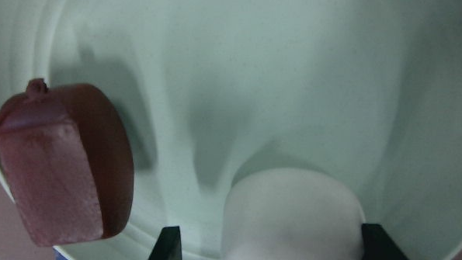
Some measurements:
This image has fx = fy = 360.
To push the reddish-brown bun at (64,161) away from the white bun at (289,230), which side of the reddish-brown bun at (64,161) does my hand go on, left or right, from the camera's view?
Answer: Right.
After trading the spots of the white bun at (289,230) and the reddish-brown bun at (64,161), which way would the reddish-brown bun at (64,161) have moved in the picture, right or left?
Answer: Right.
